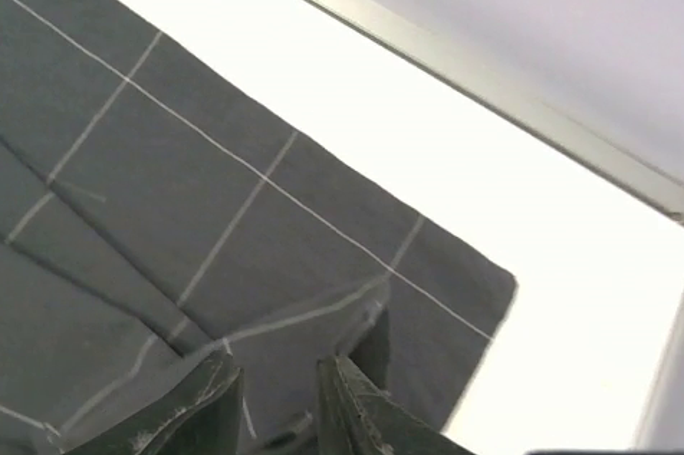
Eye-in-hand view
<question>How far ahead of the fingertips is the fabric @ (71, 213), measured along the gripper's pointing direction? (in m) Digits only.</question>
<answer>0.130</answer>
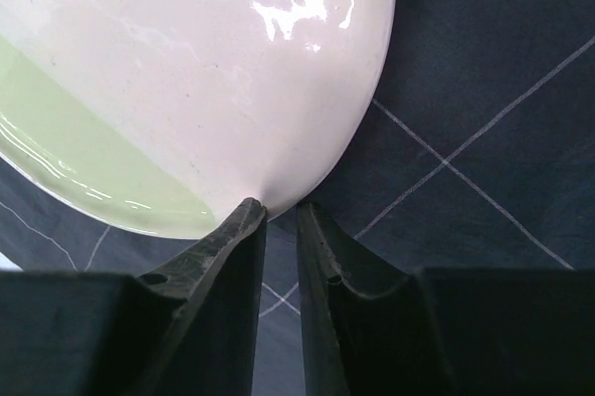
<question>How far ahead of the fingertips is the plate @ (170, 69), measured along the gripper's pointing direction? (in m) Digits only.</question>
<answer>0.038</answer>
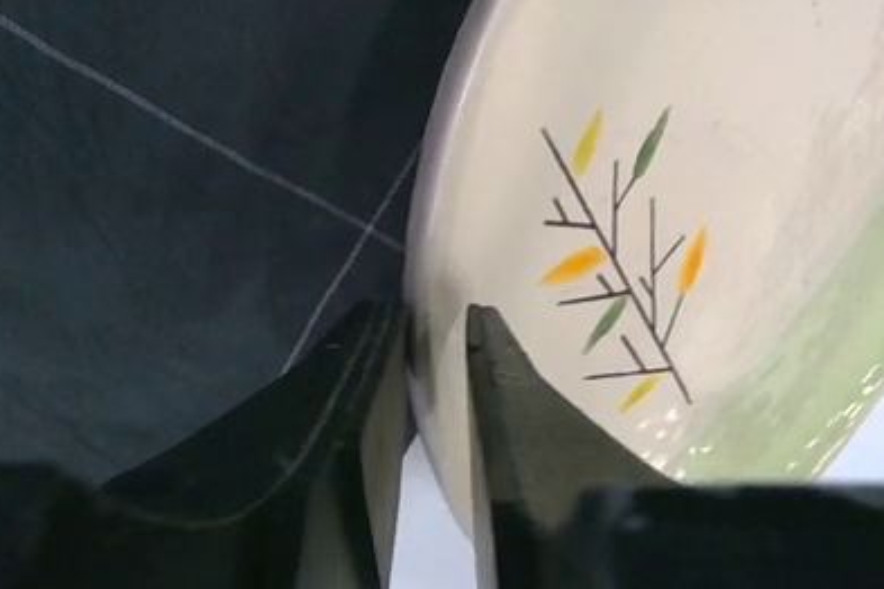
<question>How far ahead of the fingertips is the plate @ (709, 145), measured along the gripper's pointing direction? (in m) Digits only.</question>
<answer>0.056</answer>
